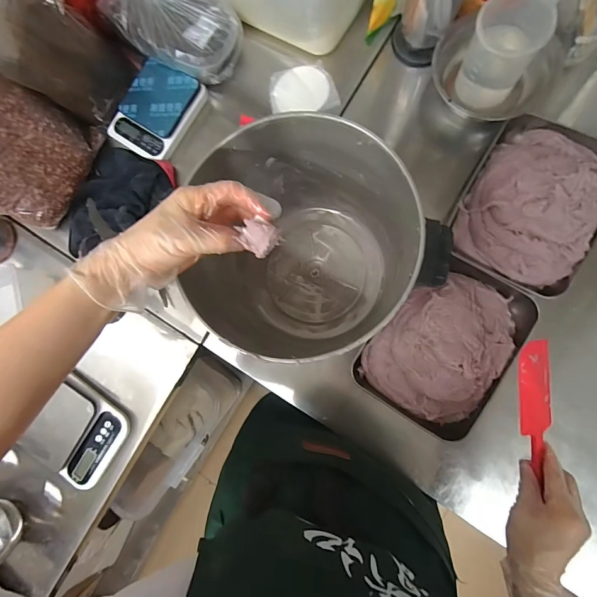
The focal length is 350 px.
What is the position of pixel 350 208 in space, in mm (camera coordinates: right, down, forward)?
(84, -145, 570)

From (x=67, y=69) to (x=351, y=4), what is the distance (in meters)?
0.49

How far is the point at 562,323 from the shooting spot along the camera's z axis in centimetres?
85.5

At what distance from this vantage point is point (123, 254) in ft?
1.00

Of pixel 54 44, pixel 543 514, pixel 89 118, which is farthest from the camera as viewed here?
pixel 89 118

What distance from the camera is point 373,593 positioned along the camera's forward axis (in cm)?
25.4

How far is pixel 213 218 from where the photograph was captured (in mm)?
358

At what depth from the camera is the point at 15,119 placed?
1.865 ft

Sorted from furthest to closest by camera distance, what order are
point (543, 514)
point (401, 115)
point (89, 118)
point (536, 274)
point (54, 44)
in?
point (401, 115) > point (89, 118) > point (54, 44) > point (536, 274) > point (543, 514)

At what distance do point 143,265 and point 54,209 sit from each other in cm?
49.4

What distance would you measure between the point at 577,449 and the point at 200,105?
2.821 feet

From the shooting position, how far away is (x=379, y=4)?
1.887ft

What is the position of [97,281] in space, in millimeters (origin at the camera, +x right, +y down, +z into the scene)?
(-171, -15, 301)

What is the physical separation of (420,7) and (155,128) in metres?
0.49

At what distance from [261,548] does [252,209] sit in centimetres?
27.1

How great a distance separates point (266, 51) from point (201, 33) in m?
0.12

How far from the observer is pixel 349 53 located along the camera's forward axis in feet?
2.12

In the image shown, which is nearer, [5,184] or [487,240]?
[487,240]

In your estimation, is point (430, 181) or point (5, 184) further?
point (430, 181)

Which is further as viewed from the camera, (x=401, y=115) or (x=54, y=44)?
(x=401, y=115)

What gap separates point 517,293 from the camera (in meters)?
0.54

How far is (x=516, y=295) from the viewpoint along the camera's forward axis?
54.4 centimetres

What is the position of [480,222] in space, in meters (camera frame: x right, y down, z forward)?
(0.280, -0.116, 0.544)
